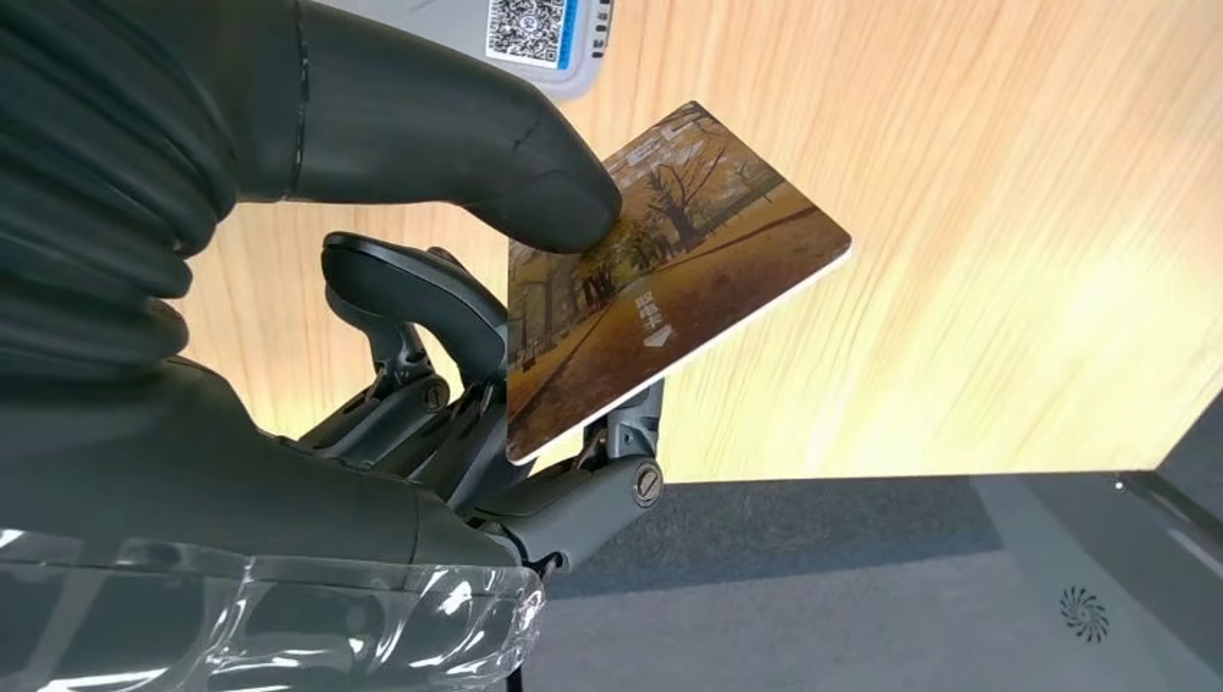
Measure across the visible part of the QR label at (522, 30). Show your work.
Physical size ≈ 2.2 cm
Opposite edges: (488, 28), (562, 34)
Size in the image = √((562 − 488)² + (34 − 28)²) = 74 px
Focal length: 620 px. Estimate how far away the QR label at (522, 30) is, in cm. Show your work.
Distance = focal length × physical size / size in the image = 620 × 2.2 / 74 = 18.4 cm
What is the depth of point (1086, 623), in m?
1.065
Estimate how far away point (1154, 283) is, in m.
0.332
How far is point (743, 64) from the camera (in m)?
0.229
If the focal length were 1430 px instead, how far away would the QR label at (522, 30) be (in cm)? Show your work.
Distance = focal length × physical size / size in the image = 1430 × 2.2 / 74 = 42.5 cm
